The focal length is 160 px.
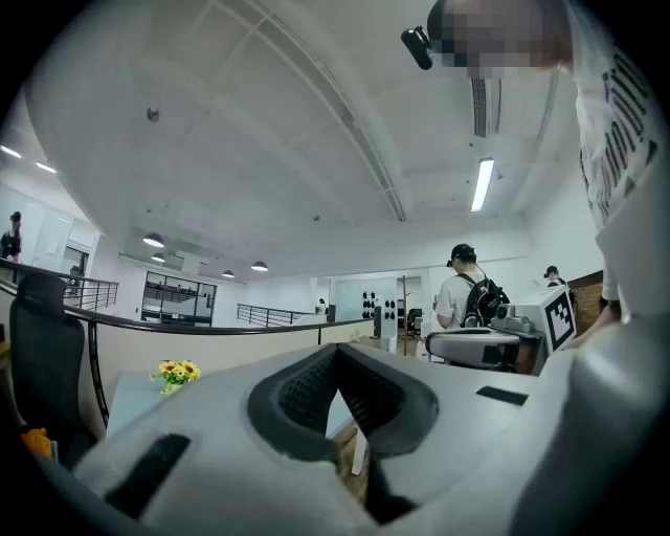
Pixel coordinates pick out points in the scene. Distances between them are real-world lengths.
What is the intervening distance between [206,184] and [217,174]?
1.658 ft

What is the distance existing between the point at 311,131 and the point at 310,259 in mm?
3585

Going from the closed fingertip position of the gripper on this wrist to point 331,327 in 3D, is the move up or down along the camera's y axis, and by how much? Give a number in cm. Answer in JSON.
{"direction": "down", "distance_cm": 70.7}

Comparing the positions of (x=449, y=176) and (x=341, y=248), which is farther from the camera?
(x=341, y=248)

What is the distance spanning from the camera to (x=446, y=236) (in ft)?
10.257

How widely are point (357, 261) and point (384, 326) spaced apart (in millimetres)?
2689

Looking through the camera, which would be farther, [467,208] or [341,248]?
[341,248]

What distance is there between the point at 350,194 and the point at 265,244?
13.271 feet

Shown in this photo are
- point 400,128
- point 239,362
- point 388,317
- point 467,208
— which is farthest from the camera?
point 388,317

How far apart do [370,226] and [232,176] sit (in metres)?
3.514

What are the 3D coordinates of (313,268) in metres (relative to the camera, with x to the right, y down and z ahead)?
(-0.642, 0.099, 4.864)

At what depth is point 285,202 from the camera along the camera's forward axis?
11.832 ft

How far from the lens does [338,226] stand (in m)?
4.676

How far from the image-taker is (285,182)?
2.968m

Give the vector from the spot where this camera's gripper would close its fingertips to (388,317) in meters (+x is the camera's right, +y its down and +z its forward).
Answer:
(1.898, 1.775, 5.046)

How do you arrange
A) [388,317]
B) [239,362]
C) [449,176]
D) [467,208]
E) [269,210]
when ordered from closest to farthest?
[239,362] → [449,176] → [467,208] → [269,210] → [388,317]

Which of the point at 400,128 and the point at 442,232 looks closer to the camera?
the point at 400,128

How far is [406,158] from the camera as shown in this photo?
7.002ft

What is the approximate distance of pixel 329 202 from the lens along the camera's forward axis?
11.549 feet

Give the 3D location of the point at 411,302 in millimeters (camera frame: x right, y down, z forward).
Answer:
(3042, 1439, 5699)

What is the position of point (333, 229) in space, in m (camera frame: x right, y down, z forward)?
(-0.021, -1.095, 4.750)

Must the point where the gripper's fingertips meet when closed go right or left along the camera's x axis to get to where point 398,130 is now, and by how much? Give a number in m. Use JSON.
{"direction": "right", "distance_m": 0.888}

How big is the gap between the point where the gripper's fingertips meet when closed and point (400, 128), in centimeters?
265.0

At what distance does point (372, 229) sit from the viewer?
4.123 meters

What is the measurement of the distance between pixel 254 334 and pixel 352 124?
257.0 centimetres

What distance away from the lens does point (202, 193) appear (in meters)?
2.971

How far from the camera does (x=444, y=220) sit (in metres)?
3.215
